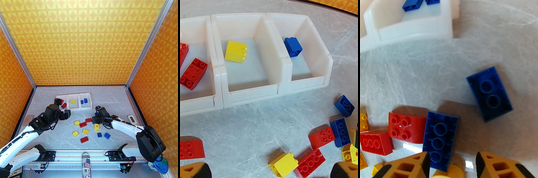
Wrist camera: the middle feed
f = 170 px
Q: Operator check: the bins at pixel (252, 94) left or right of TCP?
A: left
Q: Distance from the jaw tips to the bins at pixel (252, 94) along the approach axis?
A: approx. 0.201 meters
